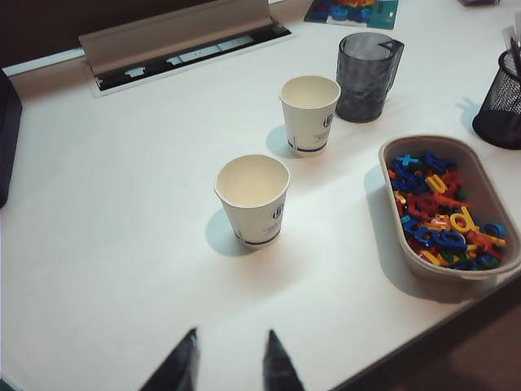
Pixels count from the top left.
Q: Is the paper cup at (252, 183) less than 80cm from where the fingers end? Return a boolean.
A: True
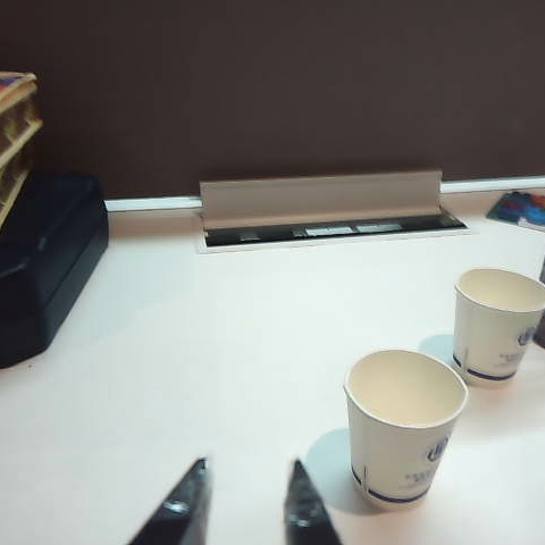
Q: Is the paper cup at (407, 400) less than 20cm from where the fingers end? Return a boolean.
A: False
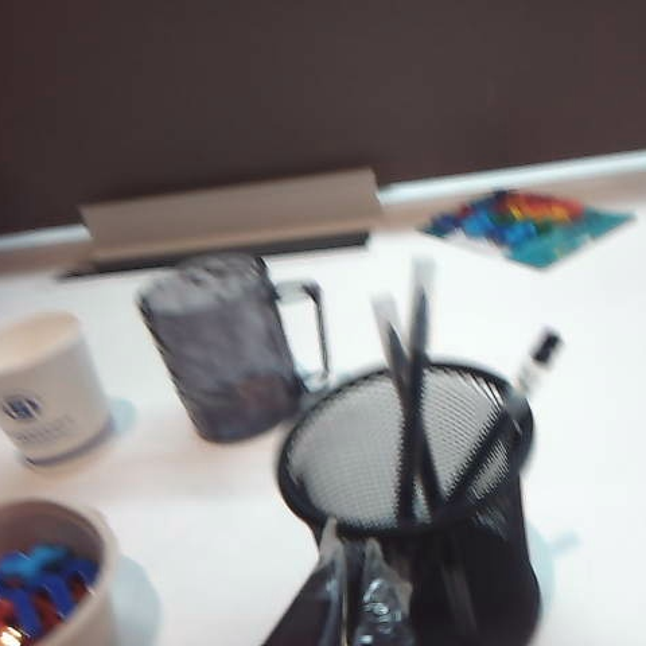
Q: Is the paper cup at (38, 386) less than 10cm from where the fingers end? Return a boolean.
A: False
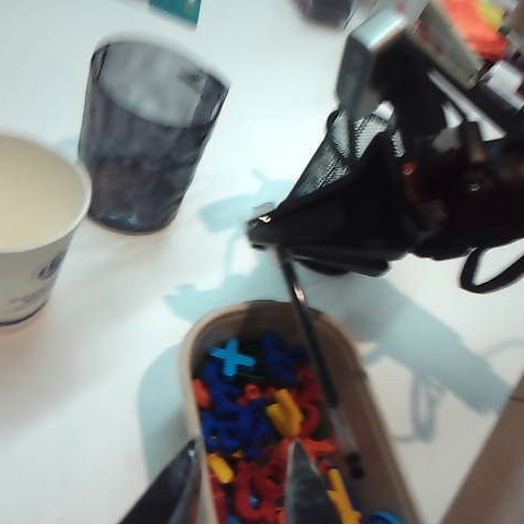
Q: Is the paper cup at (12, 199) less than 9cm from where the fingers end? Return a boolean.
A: False
